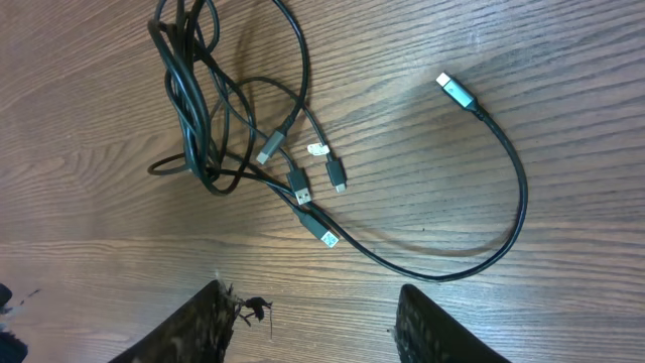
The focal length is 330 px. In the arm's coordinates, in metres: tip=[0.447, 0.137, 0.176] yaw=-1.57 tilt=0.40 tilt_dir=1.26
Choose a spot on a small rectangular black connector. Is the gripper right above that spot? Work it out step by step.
Small rectangular black connector: pixel (296, 176)
Where the gripper would land: (406, 159)
Gap right in the image ≈ -0.093 m
Gap up in the image ≈ -0.024 m
Image right, in the arm's axes = (cos(yaw), sin(yaw)) = (cos(-1.57), sin(-1.57)) = (0.001, -1.000)
Image up, in the arm's axes = (-sin(yaw), cos(yaw)) = (1.000, 0.001)
Move = gap right × image right + gap up × image up = -0.093 × (0.001, -1.000) + (-0.024) × (1.000, 0.001) = (-0.024, 0.093) m
Goal = tip + move = (0.447, 0.137) + (-0.024, 0.093) = (0.423, 0.230) m
Length of the move = √((-0.024)² + 0.093²) = 0.096 m
Lined up (within 0.02 m)? 0.096 ≥ 0.02, so no
